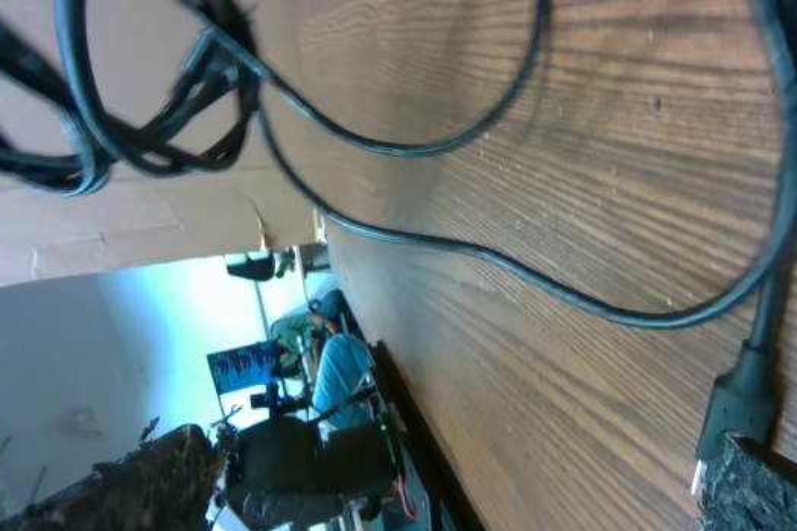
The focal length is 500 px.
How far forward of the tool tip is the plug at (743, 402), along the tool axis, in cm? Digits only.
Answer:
2.9
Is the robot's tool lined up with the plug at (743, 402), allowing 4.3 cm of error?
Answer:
No.
